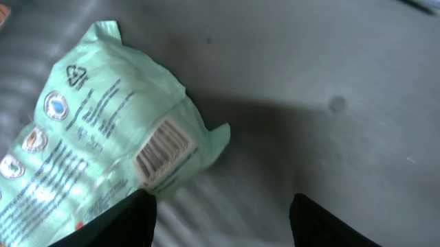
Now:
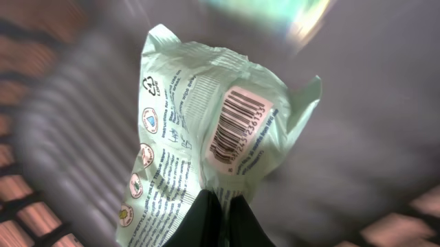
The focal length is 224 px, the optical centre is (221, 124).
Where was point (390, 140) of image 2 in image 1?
out of view
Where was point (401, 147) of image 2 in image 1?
out of view
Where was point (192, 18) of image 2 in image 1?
out of view
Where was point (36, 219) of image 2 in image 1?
out of view
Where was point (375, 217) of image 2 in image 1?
out of view
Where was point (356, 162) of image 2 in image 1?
out of view
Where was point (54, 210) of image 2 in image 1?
out of view
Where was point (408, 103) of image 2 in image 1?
out of view
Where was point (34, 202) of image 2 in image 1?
out of view
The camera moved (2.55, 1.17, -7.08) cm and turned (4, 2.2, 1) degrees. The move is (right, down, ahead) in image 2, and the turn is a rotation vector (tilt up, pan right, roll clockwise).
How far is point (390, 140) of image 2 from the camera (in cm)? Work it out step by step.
In image 1: out of view, so can't triangulate
Depth by eye ~ 15.6 cm
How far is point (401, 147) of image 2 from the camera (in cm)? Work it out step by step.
In image 1: out of view, so can't triangulate
Depth by eye ~ 15.6 cm
